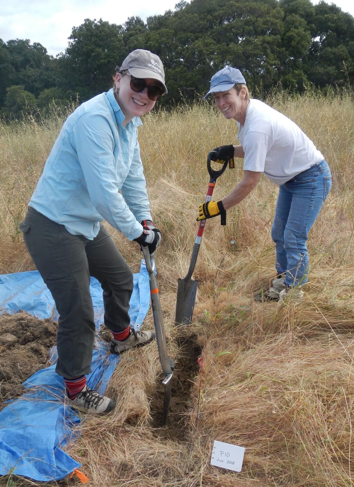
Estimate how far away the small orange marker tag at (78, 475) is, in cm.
170.8
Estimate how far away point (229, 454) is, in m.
1.761
